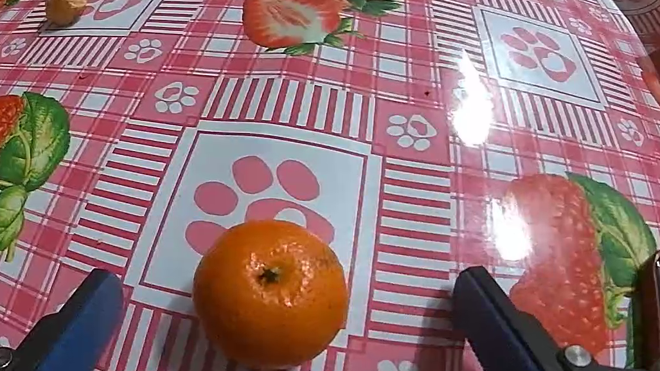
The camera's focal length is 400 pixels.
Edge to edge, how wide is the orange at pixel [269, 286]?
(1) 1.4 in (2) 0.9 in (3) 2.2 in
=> 1
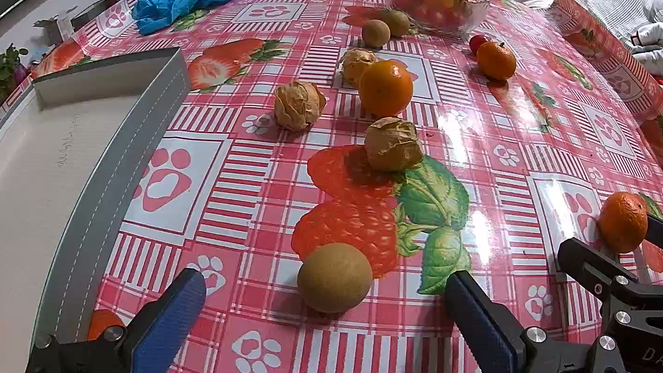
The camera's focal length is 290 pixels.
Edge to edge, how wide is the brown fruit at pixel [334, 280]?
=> 1.0 in
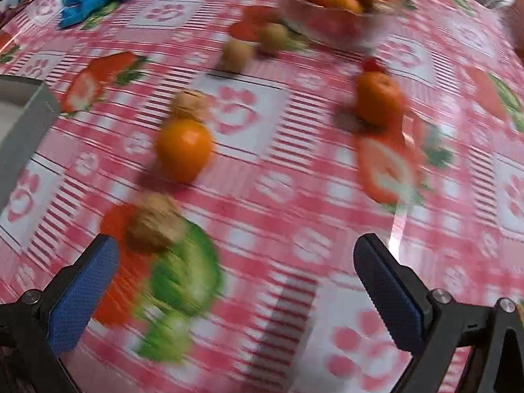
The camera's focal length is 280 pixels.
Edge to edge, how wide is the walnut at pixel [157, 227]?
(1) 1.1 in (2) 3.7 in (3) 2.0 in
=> 1
